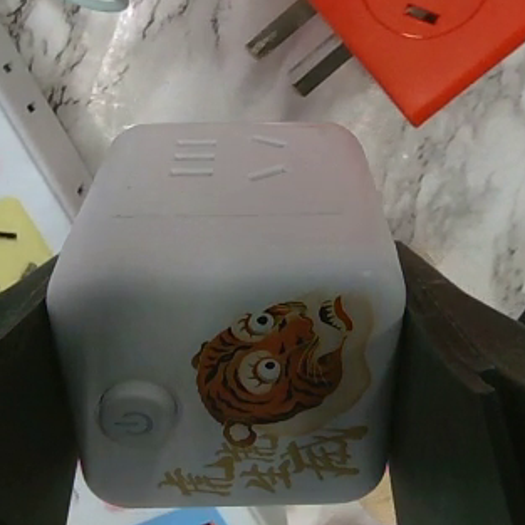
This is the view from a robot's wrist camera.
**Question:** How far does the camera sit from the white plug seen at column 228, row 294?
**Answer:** 9.9 cm

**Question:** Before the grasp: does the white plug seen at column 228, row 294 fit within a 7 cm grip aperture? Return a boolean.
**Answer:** true

